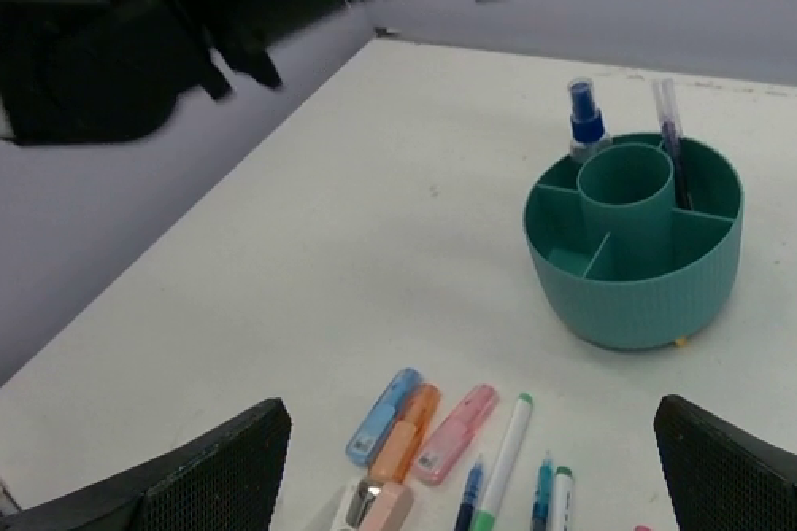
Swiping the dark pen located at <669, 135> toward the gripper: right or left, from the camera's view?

Left

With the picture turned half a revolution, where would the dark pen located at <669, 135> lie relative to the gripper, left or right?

Left

